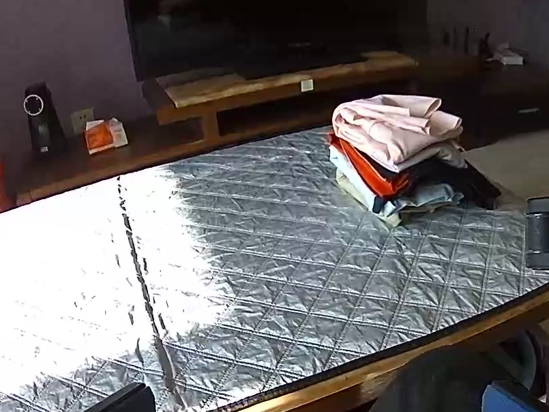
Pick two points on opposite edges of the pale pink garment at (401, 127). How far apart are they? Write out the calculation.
Real size ≈ 17.8 cm
Edge pixels: (343, 139), (456, 116)
Apparent size = √((456 - 343)² + (139 - 116)²) = 115 px
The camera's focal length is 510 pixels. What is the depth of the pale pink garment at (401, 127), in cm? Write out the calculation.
Distance = focal length × real size / apparent size = 510 × 17.8 / 115 = 78.9 cm
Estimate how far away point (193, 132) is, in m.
1.49
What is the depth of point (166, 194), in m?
0.92
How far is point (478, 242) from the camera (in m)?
0.73
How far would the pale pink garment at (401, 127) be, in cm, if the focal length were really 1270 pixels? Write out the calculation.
Distance = focal length × real size / apparent size = 1270 × 17.8 / 115 = 196.6 cm
